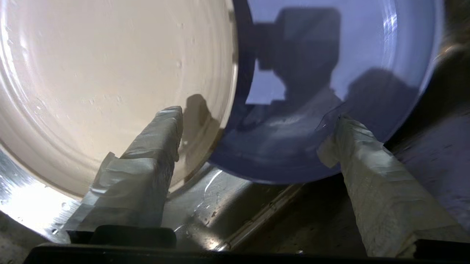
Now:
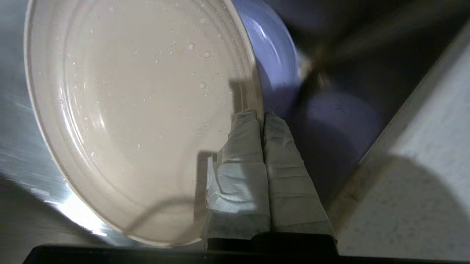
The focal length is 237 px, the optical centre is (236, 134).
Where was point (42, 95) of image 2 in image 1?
out of view
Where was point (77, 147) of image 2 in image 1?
out of view
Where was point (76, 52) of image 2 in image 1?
out of view
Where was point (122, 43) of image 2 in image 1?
out of view
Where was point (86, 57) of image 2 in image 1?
out of view
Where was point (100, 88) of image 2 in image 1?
out of view
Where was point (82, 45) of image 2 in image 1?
out of view
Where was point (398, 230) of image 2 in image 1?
out of view
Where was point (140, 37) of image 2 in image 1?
out of view
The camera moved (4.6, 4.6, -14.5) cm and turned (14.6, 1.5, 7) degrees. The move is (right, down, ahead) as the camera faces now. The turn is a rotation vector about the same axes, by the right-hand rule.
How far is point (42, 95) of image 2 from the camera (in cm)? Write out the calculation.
In image 1: out of view, so can't triangulate
Depth by eye ≈ 16.3 cm
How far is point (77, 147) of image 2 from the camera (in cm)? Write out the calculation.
In image 1: out of view, so can't triangulate
Depth by eye ≈ 17.4 cm
